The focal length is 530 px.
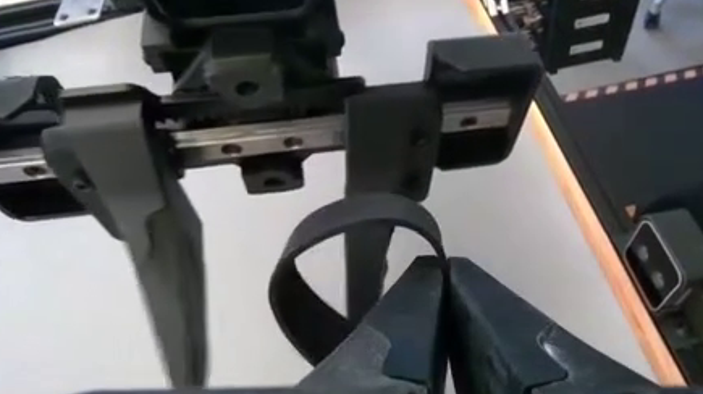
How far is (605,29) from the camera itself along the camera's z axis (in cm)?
64.8

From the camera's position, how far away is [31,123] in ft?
0.512

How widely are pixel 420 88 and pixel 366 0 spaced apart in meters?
0.427

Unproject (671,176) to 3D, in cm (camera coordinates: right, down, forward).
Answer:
(85.3, -5.4, 132.2)

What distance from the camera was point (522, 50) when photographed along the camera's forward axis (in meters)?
0.156

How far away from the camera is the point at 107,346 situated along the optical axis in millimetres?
350

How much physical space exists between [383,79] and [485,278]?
389 mm

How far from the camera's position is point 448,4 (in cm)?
51.9

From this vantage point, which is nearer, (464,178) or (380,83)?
(464,178)

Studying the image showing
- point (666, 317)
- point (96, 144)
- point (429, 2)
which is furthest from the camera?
point (429, 2)

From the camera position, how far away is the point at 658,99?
4.896 feet

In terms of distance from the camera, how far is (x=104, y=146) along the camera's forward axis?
5.83 inches

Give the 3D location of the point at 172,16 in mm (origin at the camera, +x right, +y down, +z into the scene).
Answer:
(-50, -51, 151)

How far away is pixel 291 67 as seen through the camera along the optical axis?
0.167m

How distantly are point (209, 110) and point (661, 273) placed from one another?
0.249 meters

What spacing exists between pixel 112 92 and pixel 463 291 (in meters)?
0.120

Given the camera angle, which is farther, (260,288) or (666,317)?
(260,288)

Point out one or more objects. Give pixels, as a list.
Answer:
- wide black rubber band [354, 239]
